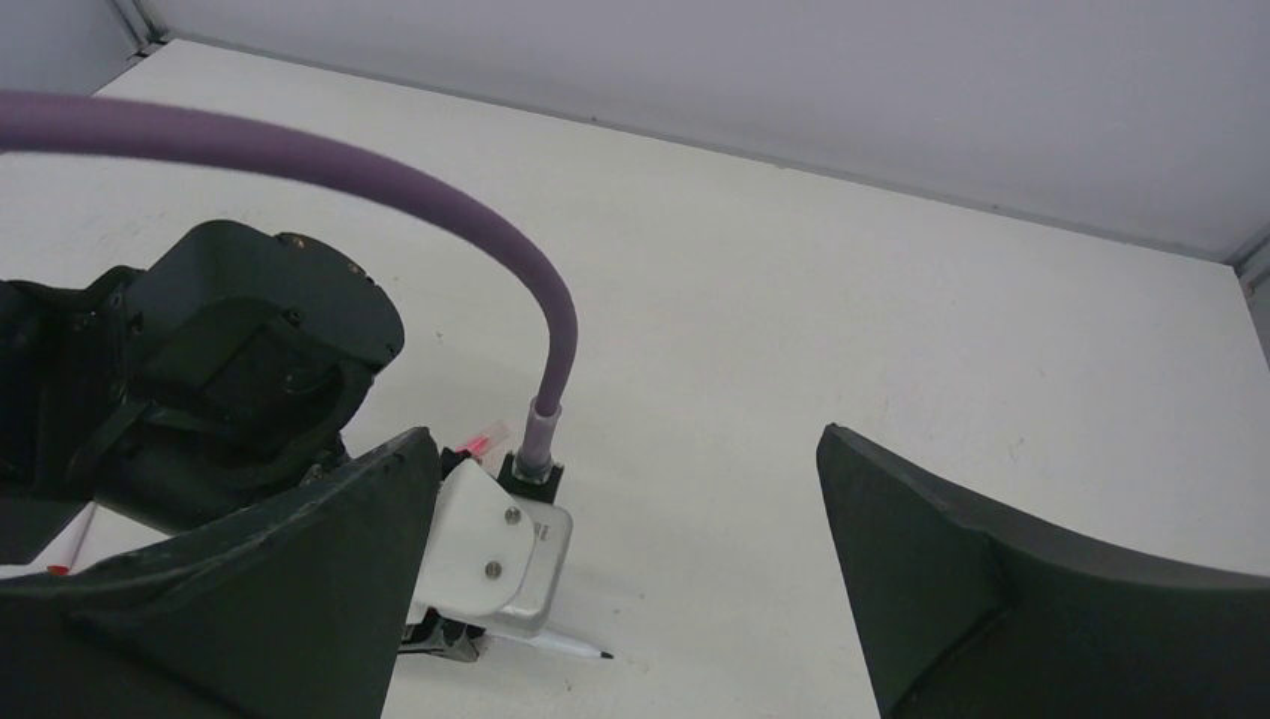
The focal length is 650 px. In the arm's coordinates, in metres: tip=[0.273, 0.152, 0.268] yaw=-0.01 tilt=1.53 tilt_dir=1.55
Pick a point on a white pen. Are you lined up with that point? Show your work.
White pen: at (571, 647)
Where the gripper would land if lowered straight down: (625, 677)
Gap right in the image ≈ -0.030 m
Gap up in the image ≈ 0.015 m
Image right, in the arm's axes = (cos(yaw), sin(yaw)) = (cos(-0.01), sin(-0.01)) = (1.000, -0.010)
Image up, in the arm's axes = (-sin(yaw), cos(yaw)) = (0.010, 1.000)
Move = gap right · image right + gap up · image up = -0.030 · (1.000, -0.010) + 0.015 · (0.010, 1.000) = (-0.030, 0.015) m
New position = tip + move = (0.273, 0.152) + (-0.030, 0.015) = (0.243, 0.167) m
Length of the move = √((-0.030)² + 0.015²) = 0.034 m
Lined up (within 0.02 m)? 0.034 ≥ 0.02, so no
